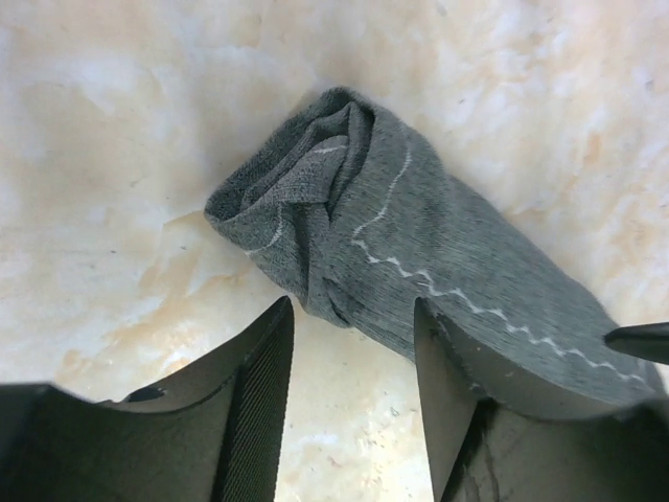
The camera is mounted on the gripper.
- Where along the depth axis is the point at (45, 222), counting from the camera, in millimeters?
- Approximately 150 millimeters
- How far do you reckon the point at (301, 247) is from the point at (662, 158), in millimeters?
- Approximately 258 millimeters
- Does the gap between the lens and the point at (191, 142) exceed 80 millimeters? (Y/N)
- Y
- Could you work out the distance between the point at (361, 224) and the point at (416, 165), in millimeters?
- Approximately 30 millimeters
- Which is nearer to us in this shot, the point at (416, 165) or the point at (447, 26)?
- The point at (416, 165)
